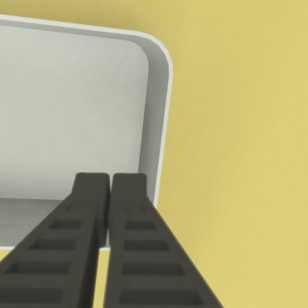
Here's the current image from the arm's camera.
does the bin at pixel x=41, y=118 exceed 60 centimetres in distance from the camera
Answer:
no
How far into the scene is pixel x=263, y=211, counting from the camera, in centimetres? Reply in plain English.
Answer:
Along the camera's viewing axis, pixel x=263, y=211 is 36.2 centimetres out.
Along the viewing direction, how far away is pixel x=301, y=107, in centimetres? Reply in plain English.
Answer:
The z-distance from the camera to pixel x=301, y=107 is 33.6 centimetres.
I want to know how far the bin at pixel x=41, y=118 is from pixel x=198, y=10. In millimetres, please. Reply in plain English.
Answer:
The bin at pixel x=41, y=118 and pixel x=198, y=10 sit about 163 millimetres from each other.
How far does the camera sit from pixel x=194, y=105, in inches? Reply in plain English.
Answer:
In camera coordinates, pixel x=194, y=105 has a depth of 12.5 inches.
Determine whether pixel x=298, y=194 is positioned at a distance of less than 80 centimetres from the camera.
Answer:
yes
